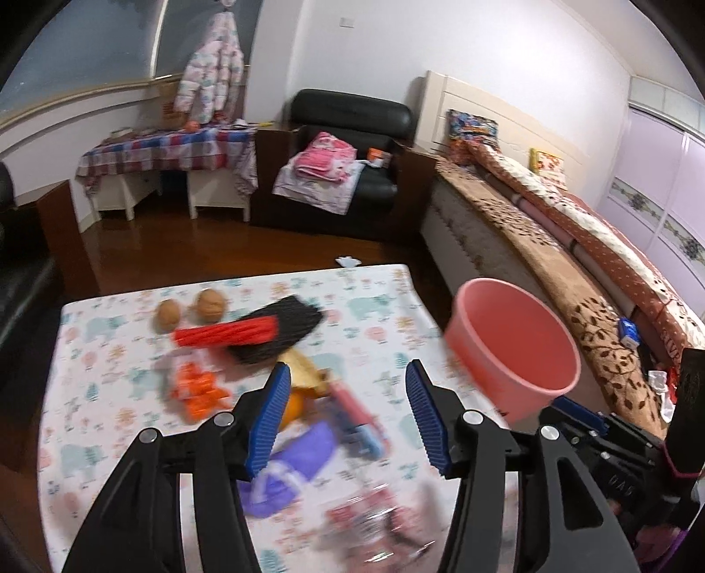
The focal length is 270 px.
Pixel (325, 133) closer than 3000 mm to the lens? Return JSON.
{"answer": true}
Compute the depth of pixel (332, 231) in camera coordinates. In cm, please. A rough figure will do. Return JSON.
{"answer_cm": 141}
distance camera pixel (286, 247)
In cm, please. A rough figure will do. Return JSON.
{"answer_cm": 130}
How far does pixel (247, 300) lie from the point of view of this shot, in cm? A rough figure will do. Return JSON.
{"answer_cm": 32}
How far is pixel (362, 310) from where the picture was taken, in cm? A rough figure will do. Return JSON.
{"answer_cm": 35}
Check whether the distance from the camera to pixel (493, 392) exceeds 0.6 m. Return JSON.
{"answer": false}
